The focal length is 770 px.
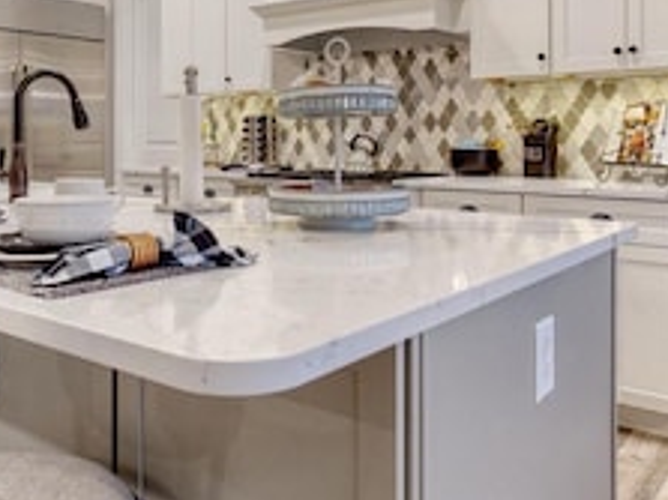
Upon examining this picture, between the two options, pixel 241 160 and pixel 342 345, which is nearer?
pixel 342 345

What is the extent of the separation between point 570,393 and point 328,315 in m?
0.82

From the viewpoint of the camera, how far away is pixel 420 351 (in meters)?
0.97

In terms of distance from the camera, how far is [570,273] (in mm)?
1456

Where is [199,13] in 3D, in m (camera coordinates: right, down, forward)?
(-0.85, -1.49, 4.59)

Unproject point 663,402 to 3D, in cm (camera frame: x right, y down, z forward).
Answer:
(116, 52, 292)

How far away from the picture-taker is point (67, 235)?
1.21 meters

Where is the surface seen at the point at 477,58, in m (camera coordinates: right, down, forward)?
(0.66, -0.90, 3.48)

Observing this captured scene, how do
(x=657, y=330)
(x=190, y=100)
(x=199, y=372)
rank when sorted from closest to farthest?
(x=199, y=372)
(x=190, y=100)
(x=657, y=330)

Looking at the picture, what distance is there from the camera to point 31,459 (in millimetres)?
1142

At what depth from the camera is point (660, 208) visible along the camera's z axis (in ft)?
9.30

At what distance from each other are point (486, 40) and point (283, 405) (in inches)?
110

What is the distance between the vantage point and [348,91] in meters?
1.43

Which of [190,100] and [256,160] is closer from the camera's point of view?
[190,100]

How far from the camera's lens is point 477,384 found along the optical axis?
1.13 m

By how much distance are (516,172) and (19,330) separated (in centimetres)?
320

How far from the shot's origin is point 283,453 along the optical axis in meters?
1.04

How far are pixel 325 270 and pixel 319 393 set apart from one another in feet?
0.60

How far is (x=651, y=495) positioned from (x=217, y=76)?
3212mm

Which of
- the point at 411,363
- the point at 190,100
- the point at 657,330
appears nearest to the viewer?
the point at 411,363

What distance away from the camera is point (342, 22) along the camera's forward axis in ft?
12.1

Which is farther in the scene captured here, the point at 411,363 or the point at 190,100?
the point at 190,100

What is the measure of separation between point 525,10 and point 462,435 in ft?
8.73
